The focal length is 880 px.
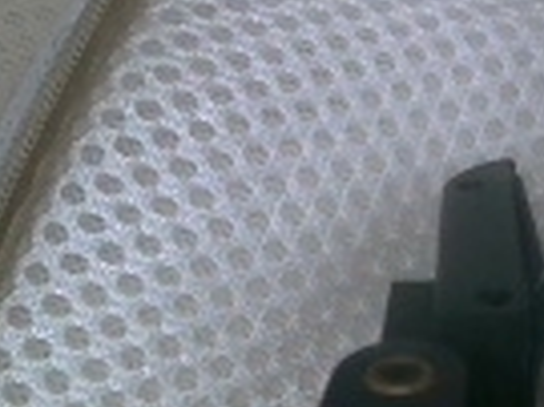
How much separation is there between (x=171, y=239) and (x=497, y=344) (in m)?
0.039

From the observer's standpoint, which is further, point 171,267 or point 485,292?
point 171,267

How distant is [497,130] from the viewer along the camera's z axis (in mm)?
98

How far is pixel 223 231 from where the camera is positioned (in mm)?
97

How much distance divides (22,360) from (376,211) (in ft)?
0.127

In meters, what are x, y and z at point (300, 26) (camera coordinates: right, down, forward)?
(0.004, -0.020, 0.102)

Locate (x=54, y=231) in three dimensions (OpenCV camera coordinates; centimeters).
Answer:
(-2.2, 0.3, 9.7)

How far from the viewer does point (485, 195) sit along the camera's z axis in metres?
0.088

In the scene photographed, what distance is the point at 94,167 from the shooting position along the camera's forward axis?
99 mm

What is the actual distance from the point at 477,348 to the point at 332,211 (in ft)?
0.099

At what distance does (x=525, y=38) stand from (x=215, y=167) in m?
0.039

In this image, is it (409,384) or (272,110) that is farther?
(272,110)

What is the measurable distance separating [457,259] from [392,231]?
0.063 ft

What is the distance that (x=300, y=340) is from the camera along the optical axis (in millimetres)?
94

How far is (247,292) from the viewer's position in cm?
9.5

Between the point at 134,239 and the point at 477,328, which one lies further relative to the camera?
the point at 134,239

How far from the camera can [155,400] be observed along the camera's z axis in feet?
0.303

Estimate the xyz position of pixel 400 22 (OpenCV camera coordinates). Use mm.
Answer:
(15, -21, 102)

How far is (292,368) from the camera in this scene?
0.094m

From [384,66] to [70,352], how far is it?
0.045 m

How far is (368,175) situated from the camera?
0.320 feet
